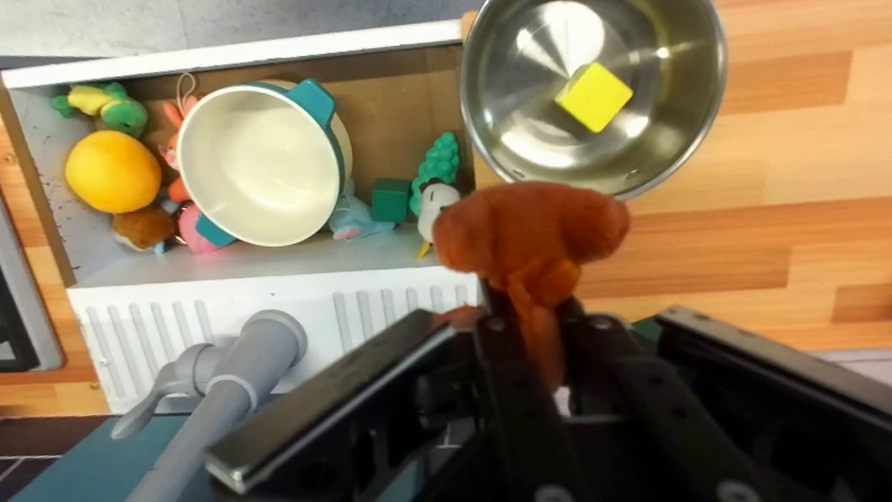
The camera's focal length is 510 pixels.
Width-wise, the yellow block comes in at 37 millimetres.
The 3D distance between the yellow block at (595, 98) and the orange plush toy at (530, 226) comes to 199 millimetres.
The depth of the yellow block is 313 millimetres.
